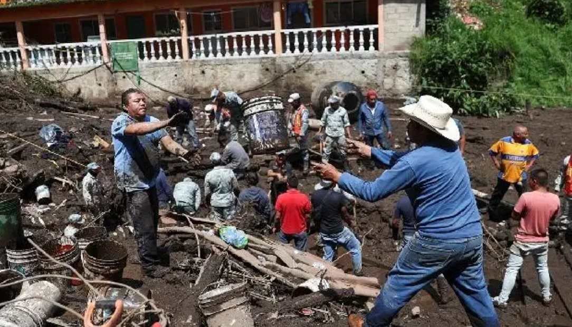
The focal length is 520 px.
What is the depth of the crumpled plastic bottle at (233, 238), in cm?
672.3
